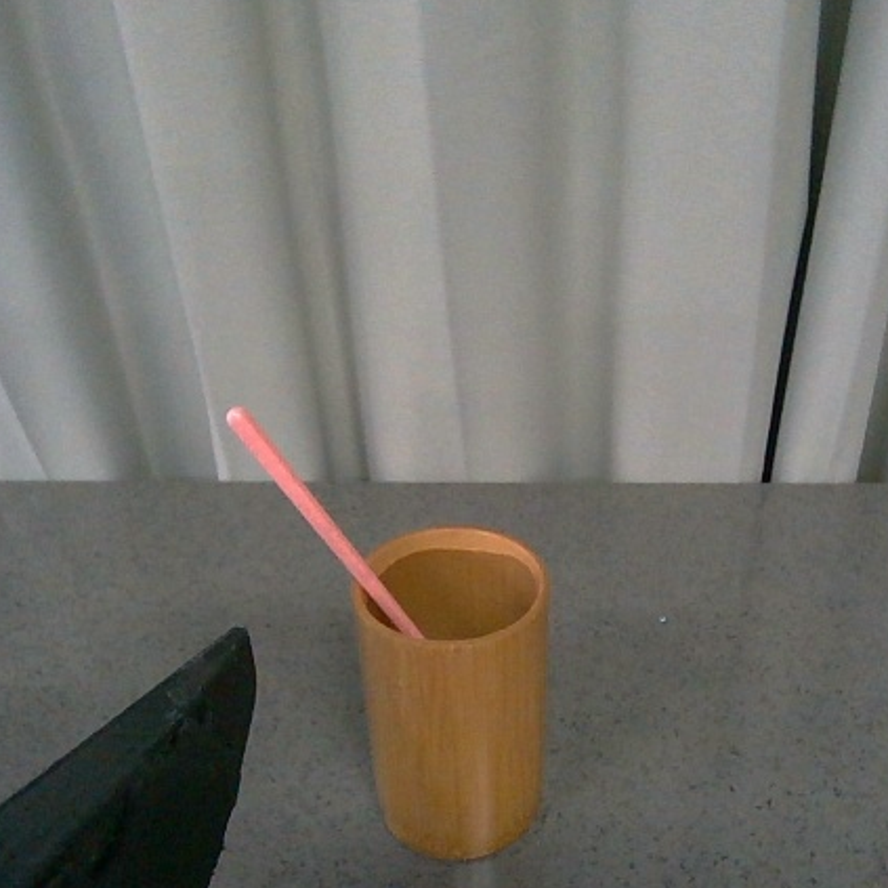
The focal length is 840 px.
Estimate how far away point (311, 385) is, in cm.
64.6
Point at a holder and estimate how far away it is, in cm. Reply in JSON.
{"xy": [452, 700], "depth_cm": 32.4}
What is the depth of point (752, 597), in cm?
53.7
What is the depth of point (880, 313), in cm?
58.8
